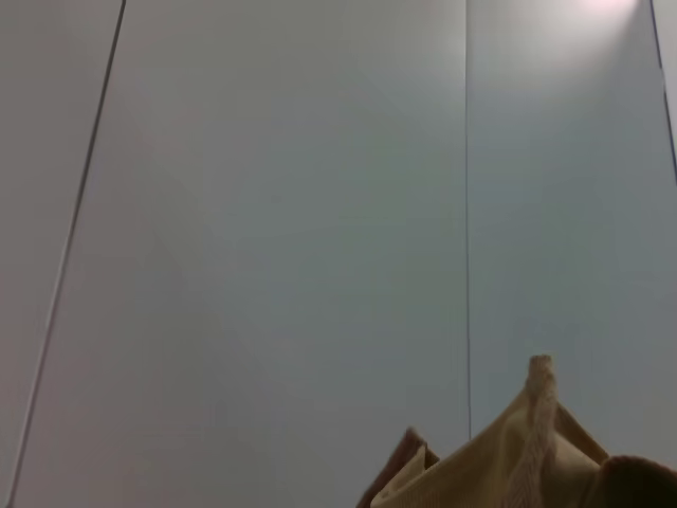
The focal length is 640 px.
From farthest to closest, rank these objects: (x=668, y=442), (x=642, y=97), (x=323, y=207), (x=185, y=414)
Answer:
(x=642, y=97)
(x=668, y=442)
(x=323, y=207)
(x=185, y=414)

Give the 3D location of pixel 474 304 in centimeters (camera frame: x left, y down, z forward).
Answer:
(-15.3, 5.1, 68.9)

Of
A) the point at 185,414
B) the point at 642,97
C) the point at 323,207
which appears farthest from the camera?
the point at 642,97

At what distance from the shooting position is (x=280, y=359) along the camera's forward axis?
23.04 inches

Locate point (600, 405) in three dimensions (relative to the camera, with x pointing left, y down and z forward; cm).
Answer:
(-30.1, 16.7, 72.9)

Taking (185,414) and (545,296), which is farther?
(545,296)

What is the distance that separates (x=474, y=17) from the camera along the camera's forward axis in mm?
821

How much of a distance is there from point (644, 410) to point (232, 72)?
1.976 ft

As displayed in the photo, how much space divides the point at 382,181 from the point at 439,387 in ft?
0.73

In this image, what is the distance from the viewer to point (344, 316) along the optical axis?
24.46 inches

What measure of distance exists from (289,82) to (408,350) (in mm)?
309

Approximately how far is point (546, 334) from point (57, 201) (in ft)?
1.73

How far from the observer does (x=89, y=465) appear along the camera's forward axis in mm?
518

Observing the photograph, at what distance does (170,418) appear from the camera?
54.4 cm

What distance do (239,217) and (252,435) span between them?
20.2 centimetres

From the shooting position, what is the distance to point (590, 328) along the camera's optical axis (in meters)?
0.75

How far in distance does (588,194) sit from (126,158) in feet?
1.82

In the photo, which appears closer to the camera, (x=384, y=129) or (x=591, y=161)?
(x=384, y=129)

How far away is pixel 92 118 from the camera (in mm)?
643

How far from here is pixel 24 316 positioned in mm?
569

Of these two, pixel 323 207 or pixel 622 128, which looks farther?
pixel 622 128

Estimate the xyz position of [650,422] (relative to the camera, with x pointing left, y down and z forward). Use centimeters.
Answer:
(-37.0, 19.3, 75.6)

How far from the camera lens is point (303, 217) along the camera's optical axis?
25.17 inches
